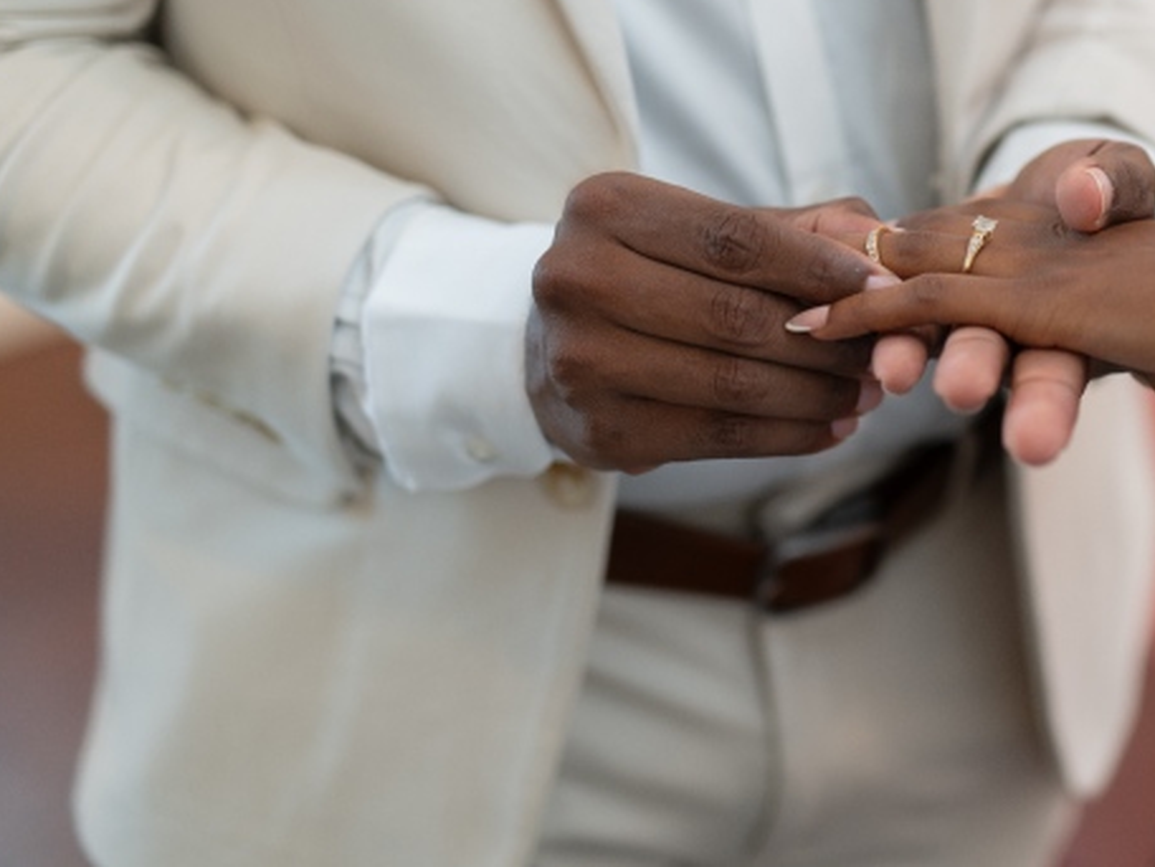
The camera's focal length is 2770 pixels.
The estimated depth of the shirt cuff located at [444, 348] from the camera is 906 mm.
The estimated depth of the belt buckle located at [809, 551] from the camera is 1001 mm.
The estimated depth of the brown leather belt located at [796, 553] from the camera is 999 mm.
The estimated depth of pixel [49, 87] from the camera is 905 mm.
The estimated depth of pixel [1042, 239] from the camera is 920 mm.
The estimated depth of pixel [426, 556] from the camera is 959 mm.
